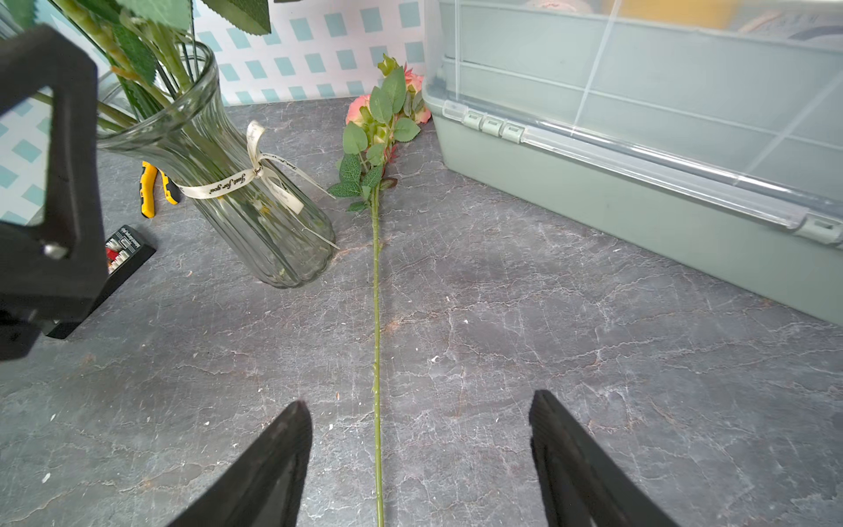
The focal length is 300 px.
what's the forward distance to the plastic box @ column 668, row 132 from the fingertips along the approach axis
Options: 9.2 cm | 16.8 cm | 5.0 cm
16.8 cm
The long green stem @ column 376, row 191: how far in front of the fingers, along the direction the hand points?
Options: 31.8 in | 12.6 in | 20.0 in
12.6 in
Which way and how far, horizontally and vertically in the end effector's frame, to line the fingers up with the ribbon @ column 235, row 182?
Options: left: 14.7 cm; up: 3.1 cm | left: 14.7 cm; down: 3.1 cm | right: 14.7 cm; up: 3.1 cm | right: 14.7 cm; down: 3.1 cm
left: 14.7 cm; up: 3.1 cm
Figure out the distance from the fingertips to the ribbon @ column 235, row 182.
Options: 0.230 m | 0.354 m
0.230 m
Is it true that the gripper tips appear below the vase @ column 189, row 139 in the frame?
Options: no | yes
yes
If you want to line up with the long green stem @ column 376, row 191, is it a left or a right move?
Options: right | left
left
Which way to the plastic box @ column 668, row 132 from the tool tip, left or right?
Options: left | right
right
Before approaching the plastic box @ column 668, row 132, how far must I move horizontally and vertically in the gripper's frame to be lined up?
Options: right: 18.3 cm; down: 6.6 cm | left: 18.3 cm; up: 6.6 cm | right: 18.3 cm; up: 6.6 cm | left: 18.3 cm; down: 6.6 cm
right: 18.3 cm; up: 6.6 cm
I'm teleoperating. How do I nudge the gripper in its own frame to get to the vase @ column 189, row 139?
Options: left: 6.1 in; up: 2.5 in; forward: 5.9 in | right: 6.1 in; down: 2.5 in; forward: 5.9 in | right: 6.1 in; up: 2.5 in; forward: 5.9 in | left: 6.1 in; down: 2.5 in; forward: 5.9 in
left: 6.1 in; up: 2.5 in; forward: 5.9 in
